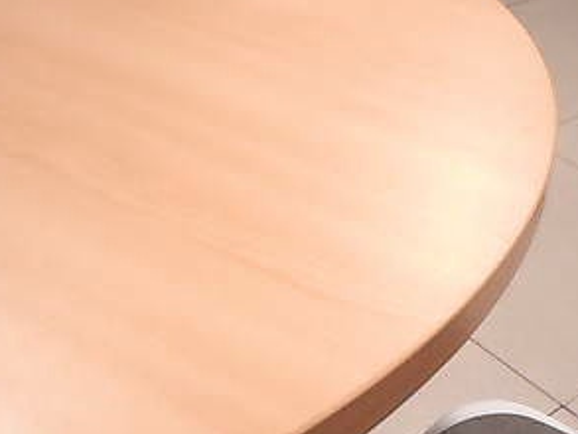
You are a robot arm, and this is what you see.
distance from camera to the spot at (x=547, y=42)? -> ~262.6 centimetres
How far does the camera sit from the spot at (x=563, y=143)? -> ~210.4 centimetres
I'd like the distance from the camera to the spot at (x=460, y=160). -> ~43.0 centimetres
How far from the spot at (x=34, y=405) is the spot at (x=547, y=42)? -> ~254.7 centimetres
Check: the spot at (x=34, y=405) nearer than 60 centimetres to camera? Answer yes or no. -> yes
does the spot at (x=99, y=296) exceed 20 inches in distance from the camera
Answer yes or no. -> no
